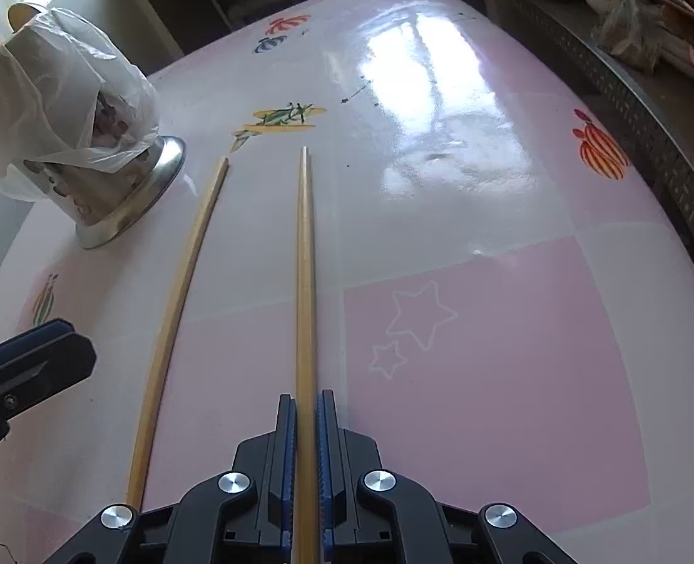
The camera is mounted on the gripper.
Point column 38, row 41 and point column 126, row 246: which one is nearer to the camera?

Point column 38, row 41

Next: depth of point column 82, row 223 minus depth of point column 246, row 547. Measure in inches.

7.2 inches

How much farther from the camera is point column 207, row 89 than point column 433, row 58? Measure in inches.

4.5 inches

How far from the camera would you say point column 622, row 233 is? Measure in inches.

4.8 inches

